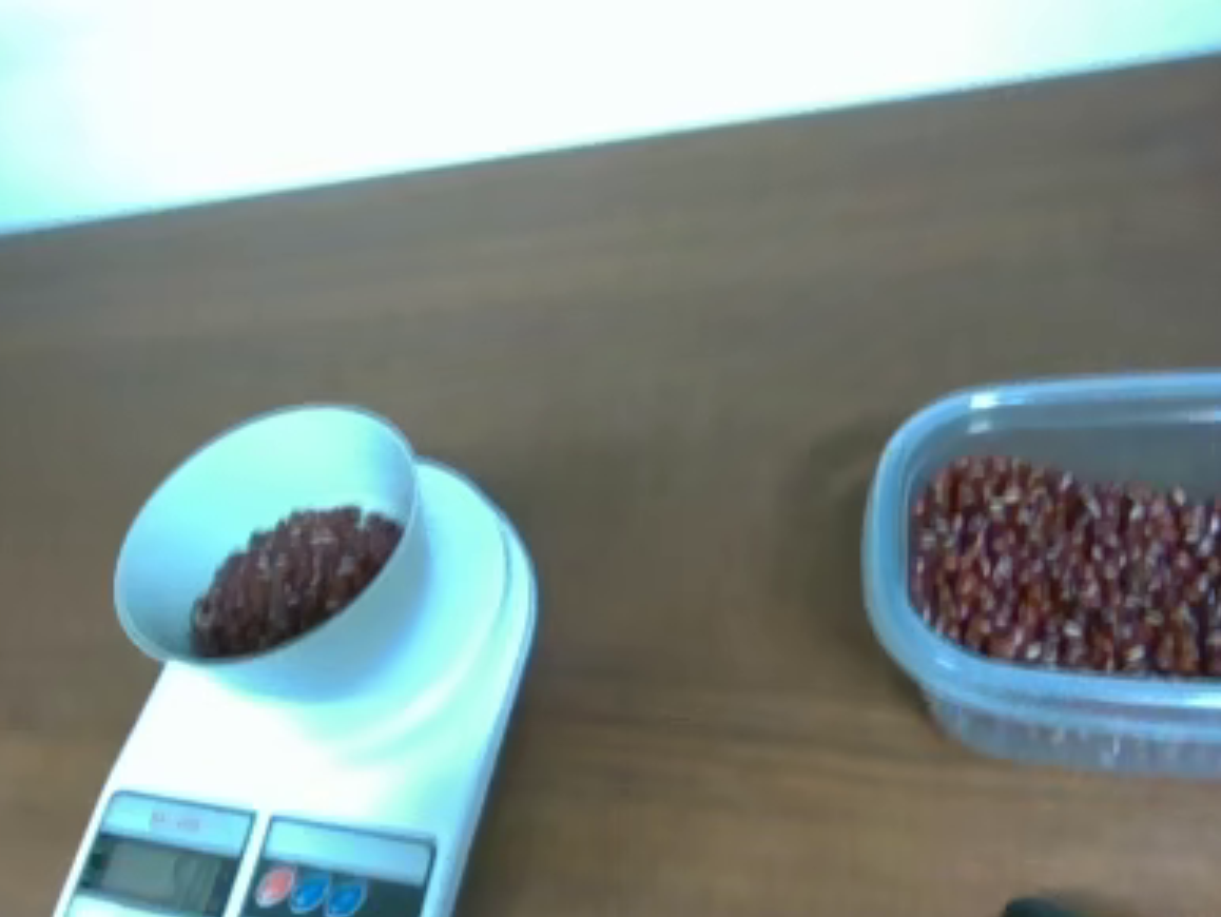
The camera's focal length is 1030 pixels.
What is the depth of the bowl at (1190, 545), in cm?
30.7
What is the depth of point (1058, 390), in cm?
31.9
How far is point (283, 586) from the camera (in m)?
0.400
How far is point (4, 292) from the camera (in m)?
0.743
